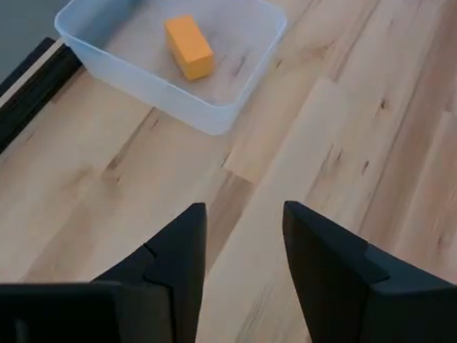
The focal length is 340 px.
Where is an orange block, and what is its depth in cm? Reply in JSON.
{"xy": [192, 52], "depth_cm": 33.6}
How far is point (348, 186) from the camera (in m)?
0.318
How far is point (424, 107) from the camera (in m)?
0.355
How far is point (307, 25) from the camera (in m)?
0.396
